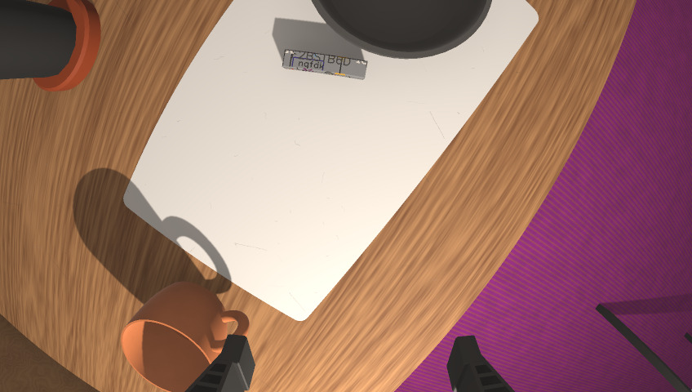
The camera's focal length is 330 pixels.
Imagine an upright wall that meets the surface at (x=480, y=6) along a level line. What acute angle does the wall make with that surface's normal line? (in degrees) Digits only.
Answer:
83
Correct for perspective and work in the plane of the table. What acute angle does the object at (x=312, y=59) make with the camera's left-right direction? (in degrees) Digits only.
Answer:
9
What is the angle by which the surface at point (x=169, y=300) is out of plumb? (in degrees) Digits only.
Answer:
3
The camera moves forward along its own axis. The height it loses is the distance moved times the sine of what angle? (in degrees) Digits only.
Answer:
73
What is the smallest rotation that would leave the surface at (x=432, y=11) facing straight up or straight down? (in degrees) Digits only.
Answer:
0
